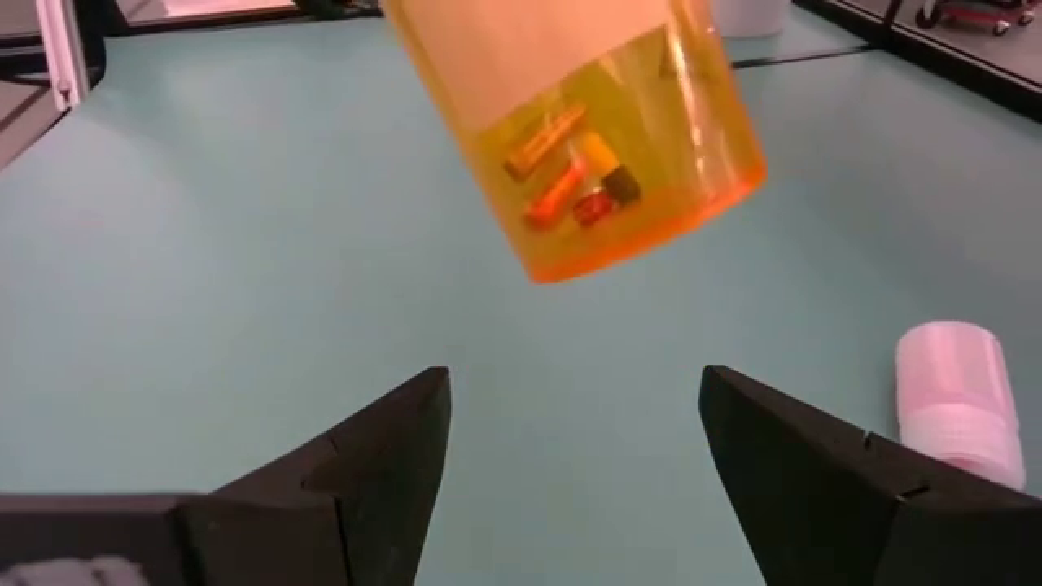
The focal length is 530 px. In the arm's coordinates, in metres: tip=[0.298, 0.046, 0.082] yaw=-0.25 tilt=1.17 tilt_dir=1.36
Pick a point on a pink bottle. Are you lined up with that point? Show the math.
Pink bottle: at (956, 409)
Going straight down, the gripper lands at: (574, 384)
Offset right in the image ≈ 0.135 m
Offset up in the image ≈ 0.039 m (as if seen from straight overhead; perspective puts the point's pixel below the landing spot)
Image right, in the arm's axes = (cos(yaw), sin(yaw)) = (cos(-0.25), sin(-0.25)) = (0.969, -0.247)
Image up, in the arm's axes = (-sin(yaw), cos(yaw)) = (0.247, 0.969)
Move = offset right × image right + offset up × image up = 0.135 × (0.969, -0.247) + 0.039 × (0.247, 0.969) = (0.140, 0.004) m
New position = tip + move = (0.298, 0.046) + (0.140, 0.004) = (0.438, 0.050) m
Length of the move = √(0.140² + 0.004²) = 0.140 m
Lined up (within 0.02 m)? 0.140 ≥ 0.02, so no
